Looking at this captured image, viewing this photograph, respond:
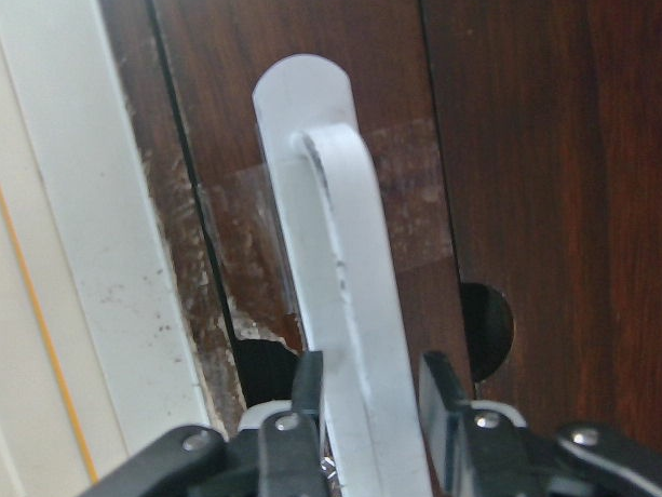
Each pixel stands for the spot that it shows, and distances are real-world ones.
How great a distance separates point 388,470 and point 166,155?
0.369 ft

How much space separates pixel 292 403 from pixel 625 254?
14.8cm

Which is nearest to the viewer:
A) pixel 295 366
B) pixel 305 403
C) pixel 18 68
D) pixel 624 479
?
pixel 624 479

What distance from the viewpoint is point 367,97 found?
0.159 metres

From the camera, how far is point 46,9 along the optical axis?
138 millimetres

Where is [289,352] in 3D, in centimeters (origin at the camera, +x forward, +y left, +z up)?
(16.6, 1.3, -3.4)

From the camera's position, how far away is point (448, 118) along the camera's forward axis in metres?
0.168

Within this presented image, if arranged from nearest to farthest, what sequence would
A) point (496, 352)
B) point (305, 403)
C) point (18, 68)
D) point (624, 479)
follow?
point (624, 479), point (305, 403), point (18, 68), point (496, 352)

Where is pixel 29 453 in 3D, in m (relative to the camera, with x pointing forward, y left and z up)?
(0.158, 0.094, -0.064)

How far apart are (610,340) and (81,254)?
0.638ft

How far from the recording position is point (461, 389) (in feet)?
0.412

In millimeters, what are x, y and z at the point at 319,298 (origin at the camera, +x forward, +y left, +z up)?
(154, 4, -15)

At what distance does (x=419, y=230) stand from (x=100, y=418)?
120 mm

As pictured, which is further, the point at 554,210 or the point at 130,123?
the point at 554,210

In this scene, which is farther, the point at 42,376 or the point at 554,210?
the point at 554,210

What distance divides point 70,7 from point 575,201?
175 millimetres

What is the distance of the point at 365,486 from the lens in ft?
0.541

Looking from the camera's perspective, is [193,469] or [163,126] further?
[163,126]

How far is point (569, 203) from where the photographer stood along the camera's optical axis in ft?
0.606

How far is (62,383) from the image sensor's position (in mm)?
157

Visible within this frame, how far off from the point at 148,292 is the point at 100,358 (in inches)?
1.00

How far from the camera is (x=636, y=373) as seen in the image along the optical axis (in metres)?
0.204

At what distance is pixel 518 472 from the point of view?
3.31 inches
